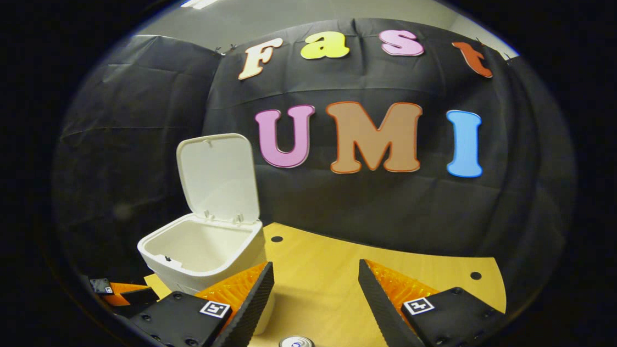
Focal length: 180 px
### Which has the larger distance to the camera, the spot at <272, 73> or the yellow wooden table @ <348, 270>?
the spot at <272, 73>

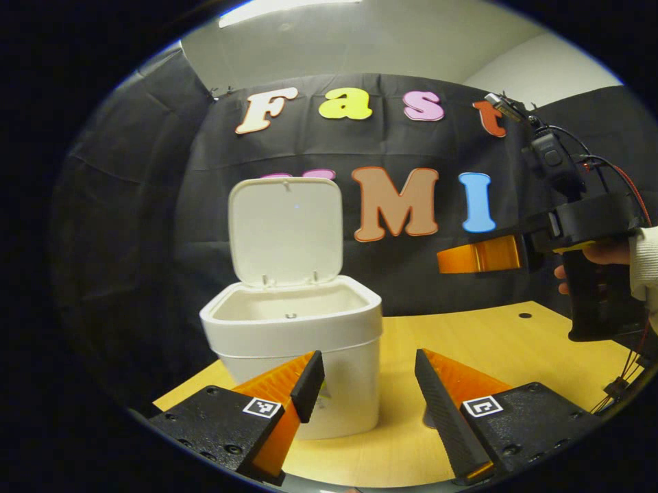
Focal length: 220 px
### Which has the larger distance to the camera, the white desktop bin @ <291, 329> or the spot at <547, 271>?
the spot at <547, 271>

